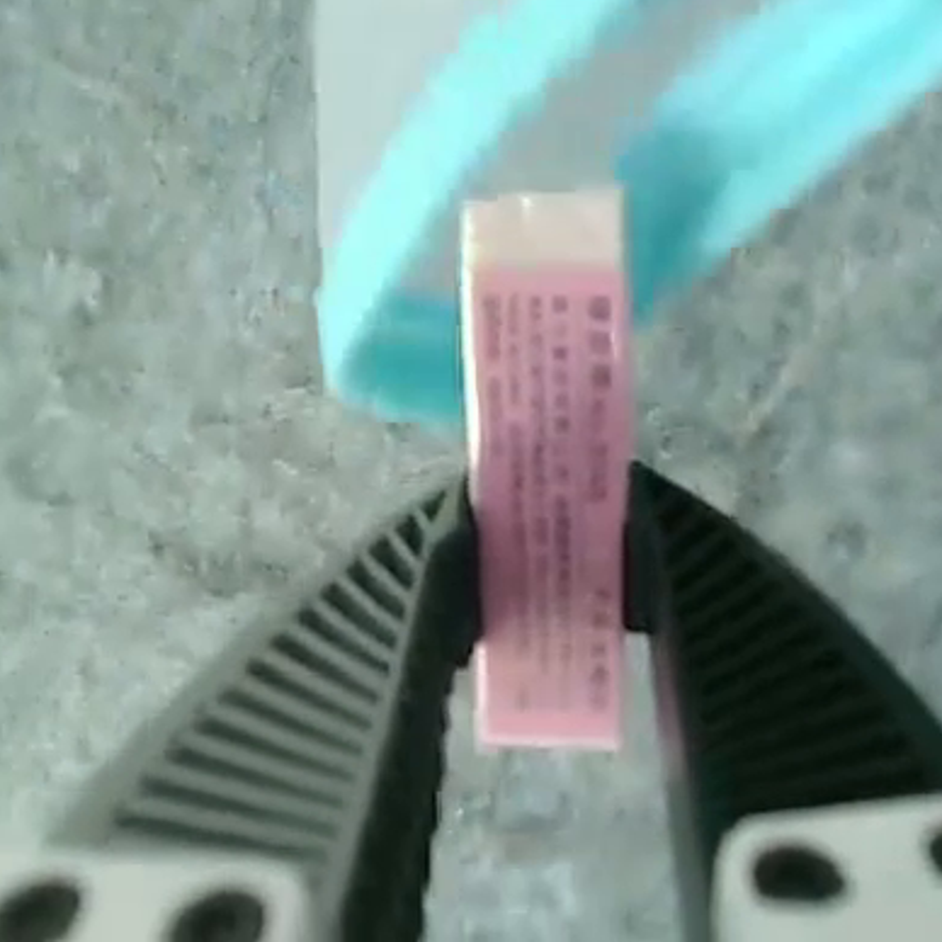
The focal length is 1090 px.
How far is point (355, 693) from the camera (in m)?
0.094
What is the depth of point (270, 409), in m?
0.237
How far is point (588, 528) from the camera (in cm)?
12.3
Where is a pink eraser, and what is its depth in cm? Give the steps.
Location: (547, 353)
Endpoints: (469, 468), (627, 468)
Apparent size = 627 - 469 = 158 px
Real size ≈ 1.7 cm
Depth = focal length * real size / apparent size = 1090 * 1.7 / 158 = 11.7 cm
